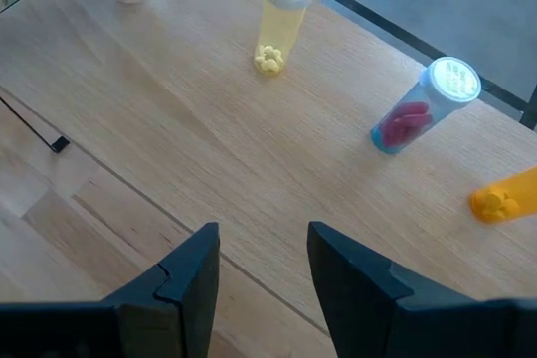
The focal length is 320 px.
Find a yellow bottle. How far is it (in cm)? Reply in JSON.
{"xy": [268, 40], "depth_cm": 19.7}
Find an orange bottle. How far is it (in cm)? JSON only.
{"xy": [510, 194], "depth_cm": 17.6}
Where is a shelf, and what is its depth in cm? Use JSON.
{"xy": [211, 129], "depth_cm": 19.9}
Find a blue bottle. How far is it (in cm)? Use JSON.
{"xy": [421, 104], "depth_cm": 16.3}
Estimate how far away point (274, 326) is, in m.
0.303
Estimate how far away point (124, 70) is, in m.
0.208
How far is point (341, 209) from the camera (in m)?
0.189
